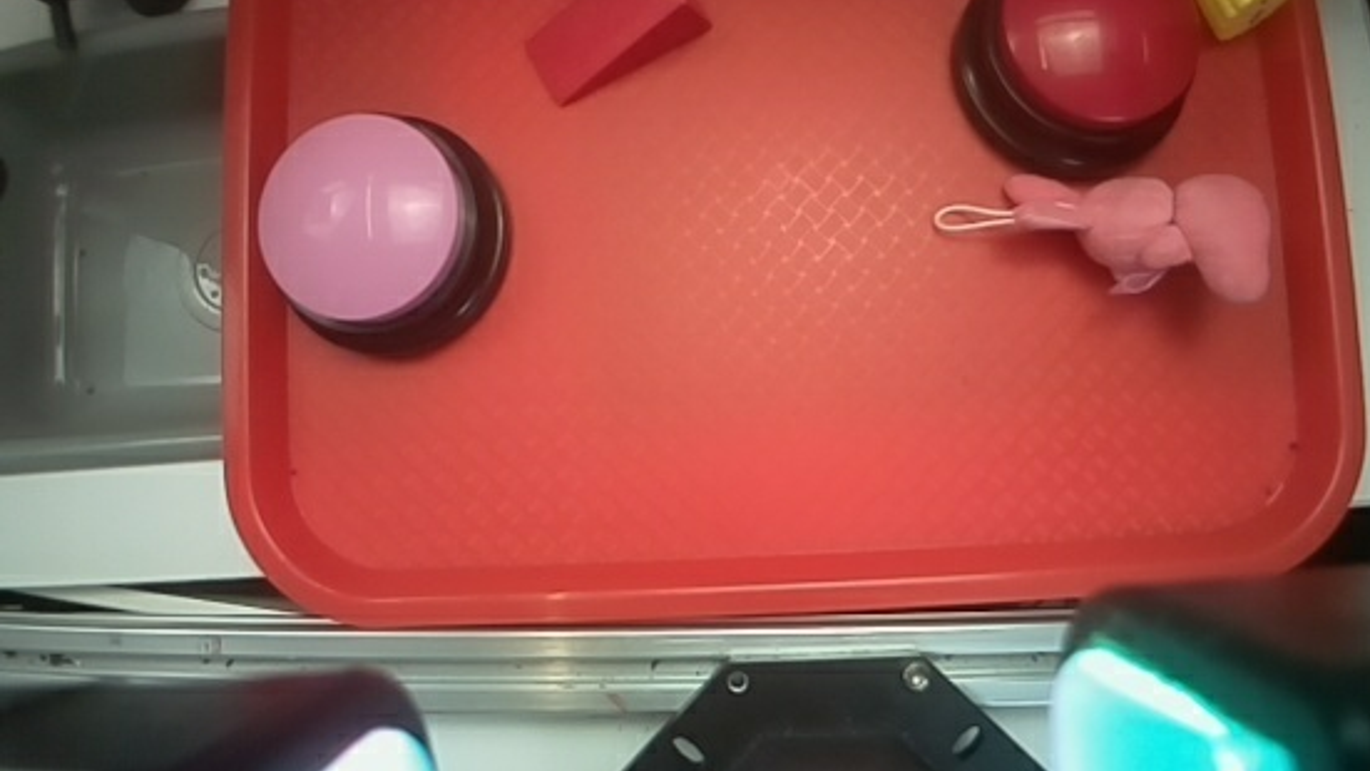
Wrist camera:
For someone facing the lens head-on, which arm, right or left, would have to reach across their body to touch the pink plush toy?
Right

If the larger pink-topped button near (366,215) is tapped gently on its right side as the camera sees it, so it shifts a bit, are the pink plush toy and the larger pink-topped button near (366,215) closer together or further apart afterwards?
Further apart

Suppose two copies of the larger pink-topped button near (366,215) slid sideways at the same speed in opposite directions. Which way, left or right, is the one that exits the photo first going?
Left

